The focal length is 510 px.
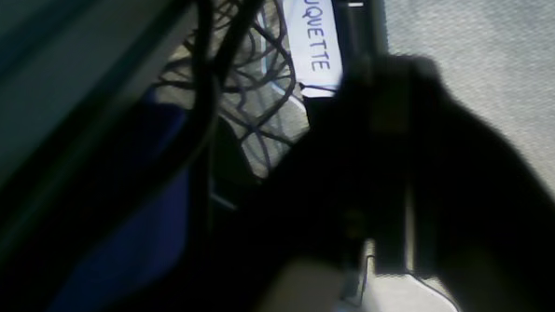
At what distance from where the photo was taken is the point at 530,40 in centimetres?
60.2

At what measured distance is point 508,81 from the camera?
644 millimetres

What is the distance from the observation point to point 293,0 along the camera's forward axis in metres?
0.614

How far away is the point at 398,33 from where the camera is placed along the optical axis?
643 millimetres

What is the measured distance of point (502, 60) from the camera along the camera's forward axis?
0.628 m
